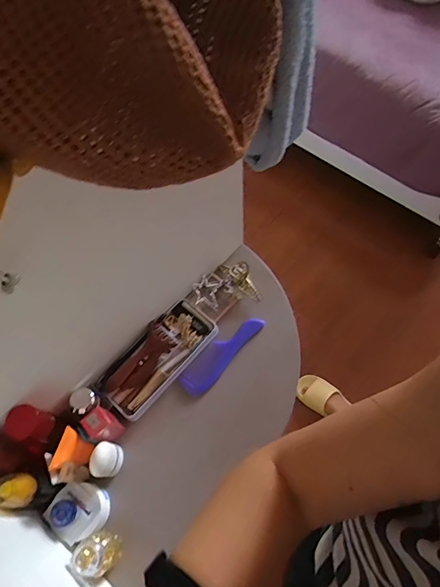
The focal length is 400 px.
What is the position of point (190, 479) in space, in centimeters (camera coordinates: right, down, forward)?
(-5.1, 32.0, 69.8)

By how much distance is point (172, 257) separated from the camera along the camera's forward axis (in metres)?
0.802

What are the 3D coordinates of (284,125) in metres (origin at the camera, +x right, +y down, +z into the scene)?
(0.060, -0.158, 0.379)

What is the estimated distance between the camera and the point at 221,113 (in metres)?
0.229

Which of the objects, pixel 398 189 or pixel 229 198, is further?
pixel 398 189

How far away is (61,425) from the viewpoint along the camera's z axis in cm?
62.2

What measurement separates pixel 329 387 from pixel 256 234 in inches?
36.80

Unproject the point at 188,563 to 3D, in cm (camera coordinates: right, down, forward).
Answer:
(-2.4, 20.6, 30.8)

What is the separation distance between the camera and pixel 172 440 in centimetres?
70.5

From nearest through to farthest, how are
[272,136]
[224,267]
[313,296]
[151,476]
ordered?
[272,136]
[151,476]
[224,267]
[313,296]

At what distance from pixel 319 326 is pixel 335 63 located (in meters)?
1.291

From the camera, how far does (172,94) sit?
0.211 metres

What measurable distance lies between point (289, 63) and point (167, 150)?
164 mm

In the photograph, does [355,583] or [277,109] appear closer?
[277,109]

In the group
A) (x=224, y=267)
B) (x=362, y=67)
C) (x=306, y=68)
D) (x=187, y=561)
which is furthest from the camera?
(x=362, y=67)

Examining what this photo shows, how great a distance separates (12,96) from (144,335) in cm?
54.5

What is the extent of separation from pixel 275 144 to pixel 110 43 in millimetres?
242

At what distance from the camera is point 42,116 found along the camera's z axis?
20.5cm

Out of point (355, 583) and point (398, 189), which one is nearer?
point (355, 583)

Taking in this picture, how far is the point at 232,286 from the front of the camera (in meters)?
0.784

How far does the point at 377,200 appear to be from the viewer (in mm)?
1631

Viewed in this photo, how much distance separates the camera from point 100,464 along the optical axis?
0.596m

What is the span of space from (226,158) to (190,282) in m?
0.592
